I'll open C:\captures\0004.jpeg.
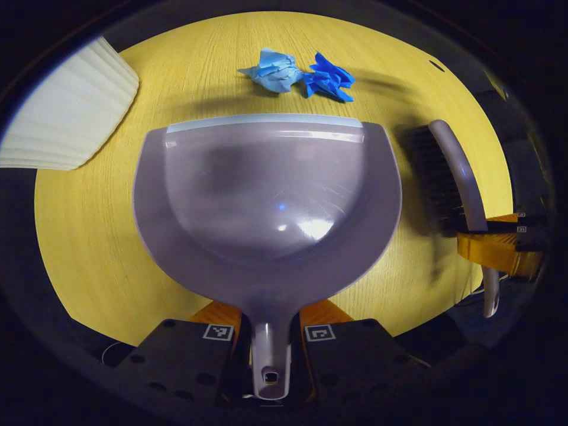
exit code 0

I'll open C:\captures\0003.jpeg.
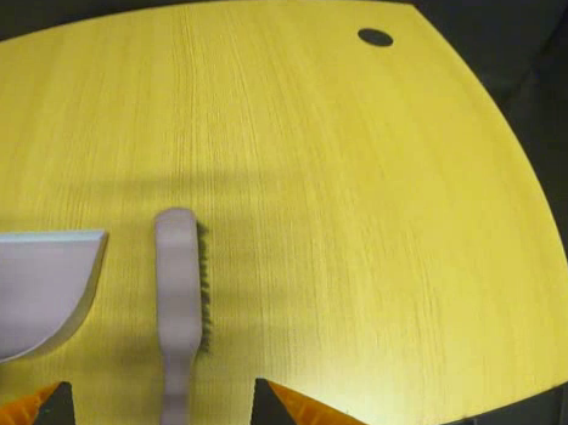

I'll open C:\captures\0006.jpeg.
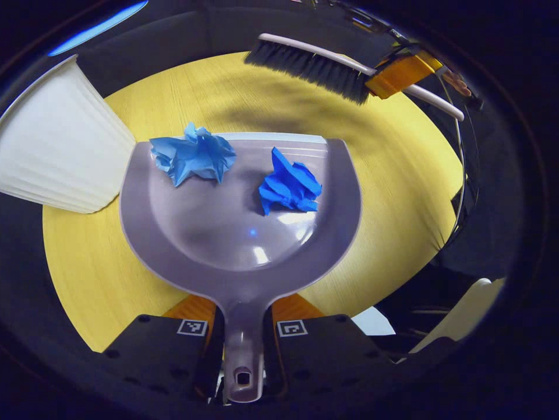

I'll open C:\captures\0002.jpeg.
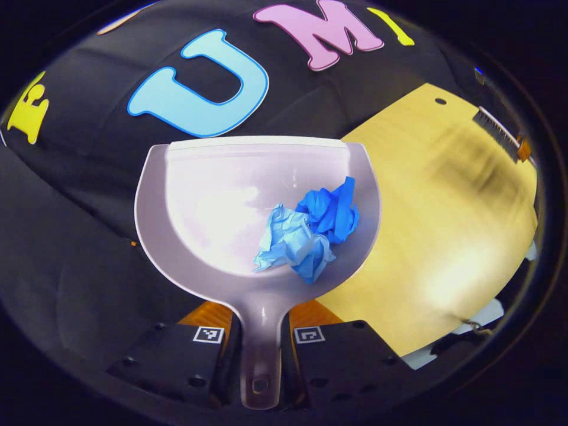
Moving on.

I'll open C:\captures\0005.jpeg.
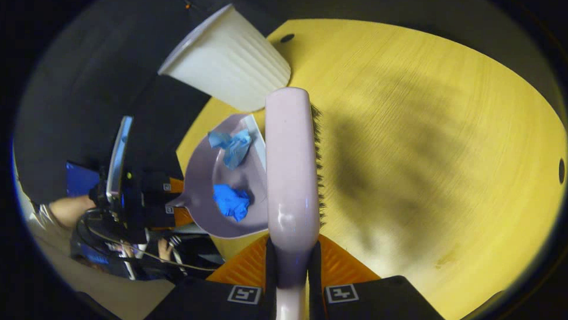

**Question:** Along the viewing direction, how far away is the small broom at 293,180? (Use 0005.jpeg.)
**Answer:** Close to 11.2 centimetres.

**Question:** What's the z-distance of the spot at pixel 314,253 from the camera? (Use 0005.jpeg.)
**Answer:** 10.5 centimetres from the camera.

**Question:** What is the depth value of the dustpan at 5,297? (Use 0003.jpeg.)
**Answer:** I'd estimate 29.3 centimetres.

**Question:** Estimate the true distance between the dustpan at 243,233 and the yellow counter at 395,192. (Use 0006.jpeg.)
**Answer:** Estimated: 20.6 centimetres.

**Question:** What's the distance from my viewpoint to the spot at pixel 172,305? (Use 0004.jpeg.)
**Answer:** About 16.9 centimetres.

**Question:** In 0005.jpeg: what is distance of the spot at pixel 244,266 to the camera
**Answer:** Somewhere near 9.4 centimetres.

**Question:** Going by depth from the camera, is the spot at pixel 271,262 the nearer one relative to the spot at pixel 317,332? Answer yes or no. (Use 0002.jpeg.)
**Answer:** no

